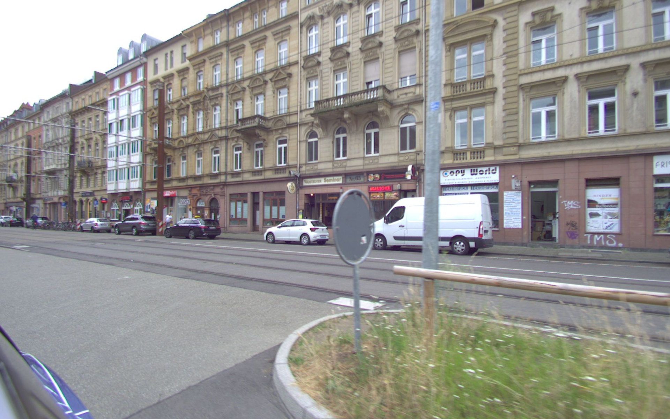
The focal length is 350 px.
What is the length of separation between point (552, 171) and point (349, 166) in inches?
446

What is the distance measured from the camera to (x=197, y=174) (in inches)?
1284

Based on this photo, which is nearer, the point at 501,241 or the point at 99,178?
the point at 501,241

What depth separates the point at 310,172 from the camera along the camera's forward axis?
983 inches

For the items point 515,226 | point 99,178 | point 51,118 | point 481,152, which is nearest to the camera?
point 515,226

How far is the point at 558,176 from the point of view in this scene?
1632 cm

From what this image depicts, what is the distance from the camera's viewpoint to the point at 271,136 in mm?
27191

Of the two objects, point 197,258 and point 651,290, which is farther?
point 197,258

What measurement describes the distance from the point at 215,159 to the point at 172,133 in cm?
702

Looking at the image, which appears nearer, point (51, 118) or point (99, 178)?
point (99, 178)

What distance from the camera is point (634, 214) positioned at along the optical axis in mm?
14729

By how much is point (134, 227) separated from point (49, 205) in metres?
37.6

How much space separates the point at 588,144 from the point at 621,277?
10203 mm

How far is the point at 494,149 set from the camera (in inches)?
705

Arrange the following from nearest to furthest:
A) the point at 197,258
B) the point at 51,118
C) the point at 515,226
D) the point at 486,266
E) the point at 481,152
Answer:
1. the point at 486,266
2. the point at 197,258
3. the point at 515,226
4. the point at 481,152
5. the point at 51,118

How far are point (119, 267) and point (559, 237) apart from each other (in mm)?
19628

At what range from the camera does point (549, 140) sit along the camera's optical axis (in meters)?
16.6

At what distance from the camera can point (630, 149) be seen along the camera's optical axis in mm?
14703

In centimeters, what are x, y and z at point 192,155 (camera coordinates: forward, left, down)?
(3274, 1289, -486)

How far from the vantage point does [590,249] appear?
15277mm

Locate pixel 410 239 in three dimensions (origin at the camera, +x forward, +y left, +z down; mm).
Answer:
(15376, -3546, 1319)

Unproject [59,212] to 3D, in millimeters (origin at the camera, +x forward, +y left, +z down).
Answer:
(51952, 40405, 579)

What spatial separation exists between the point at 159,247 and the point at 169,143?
2195cm
